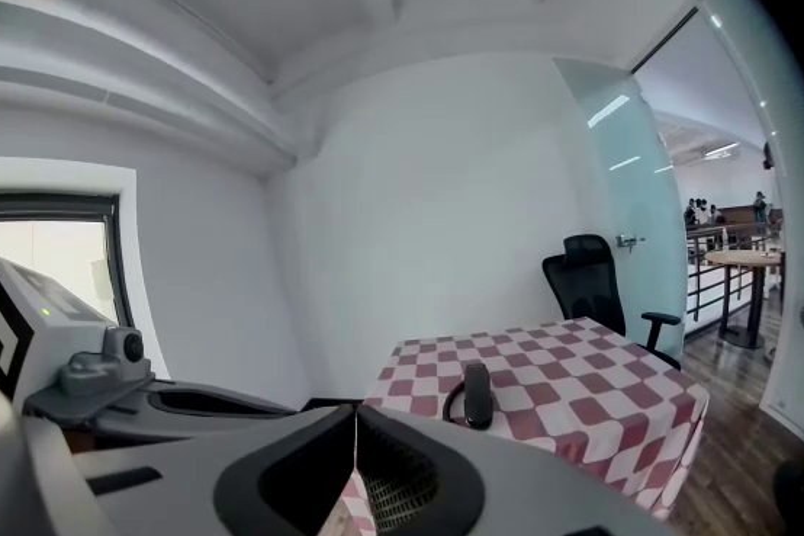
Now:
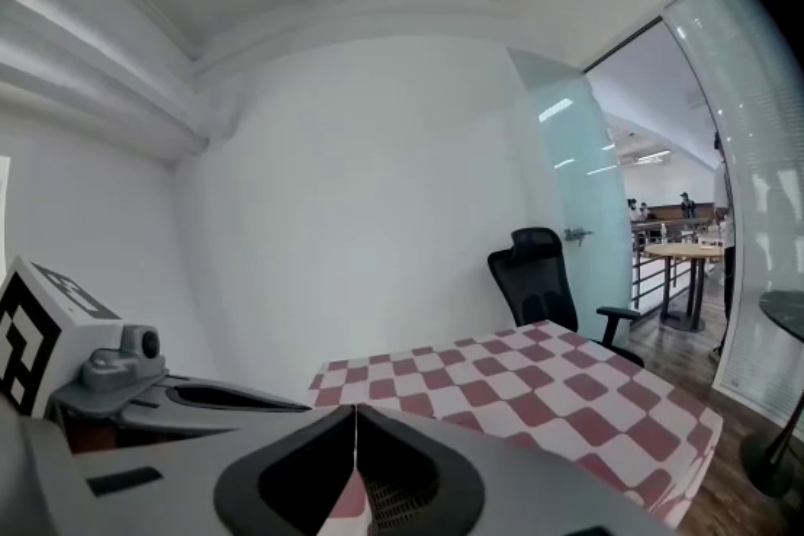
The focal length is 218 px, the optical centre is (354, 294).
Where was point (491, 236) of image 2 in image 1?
[547, 242]
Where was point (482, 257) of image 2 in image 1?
[537, 262]
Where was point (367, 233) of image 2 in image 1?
[435, 238]
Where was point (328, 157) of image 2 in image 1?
[401, 173]
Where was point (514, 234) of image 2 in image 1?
[566, 241]
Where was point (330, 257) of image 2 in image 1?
[403, 259]
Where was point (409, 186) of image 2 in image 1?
[472, 198]
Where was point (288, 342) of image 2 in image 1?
[362, 329]
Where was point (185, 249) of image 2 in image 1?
[277, 248]
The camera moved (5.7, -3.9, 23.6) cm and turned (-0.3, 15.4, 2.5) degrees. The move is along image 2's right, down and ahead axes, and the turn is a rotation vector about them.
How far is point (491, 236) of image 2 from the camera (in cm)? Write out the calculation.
Same point in image 1: (547, 242)
Lens distortion: too large to triangulate
Estimated depth: about 112.5 cm
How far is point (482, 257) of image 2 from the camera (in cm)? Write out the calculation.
Same point in image 1: (537, 262)
Lens distortion: too large to triangulate
Estimated depth: about 114.8 cm
